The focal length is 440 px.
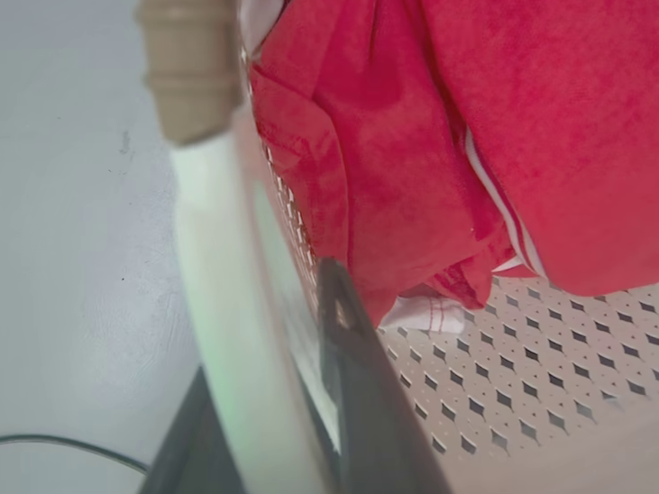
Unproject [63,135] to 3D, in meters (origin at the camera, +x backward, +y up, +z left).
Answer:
(-0.385, 0.102, 0.242)

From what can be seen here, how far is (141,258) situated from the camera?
0.42 meters

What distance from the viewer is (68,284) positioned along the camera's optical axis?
0.42 meters

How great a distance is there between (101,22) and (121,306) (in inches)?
10.36

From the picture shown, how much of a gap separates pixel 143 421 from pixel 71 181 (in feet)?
0.86

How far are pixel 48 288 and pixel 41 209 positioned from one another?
3.13 inches

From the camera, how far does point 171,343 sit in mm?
451

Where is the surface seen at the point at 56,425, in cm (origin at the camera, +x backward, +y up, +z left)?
(-45.4, -19.3, 29.4)

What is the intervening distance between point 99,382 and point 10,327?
0.342 ft

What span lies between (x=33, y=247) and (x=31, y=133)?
0.11 meters

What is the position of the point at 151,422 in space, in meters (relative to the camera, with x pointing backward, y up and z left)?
(-0.468, -0.191, 0.194)

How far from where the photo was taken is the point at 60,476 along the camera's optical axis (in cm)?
46.8

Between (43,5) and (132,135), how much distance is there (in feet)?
0.42

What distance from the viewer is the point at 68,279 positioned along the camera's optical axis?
0.42 m

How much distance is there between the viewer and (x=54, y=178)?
0.39 metres

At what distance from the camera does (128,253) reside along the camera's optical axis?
1.382 ft

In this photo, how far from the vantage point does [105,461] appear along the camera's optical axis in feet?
1.55

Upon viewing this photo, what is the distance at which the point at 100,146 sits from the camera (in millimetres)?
393
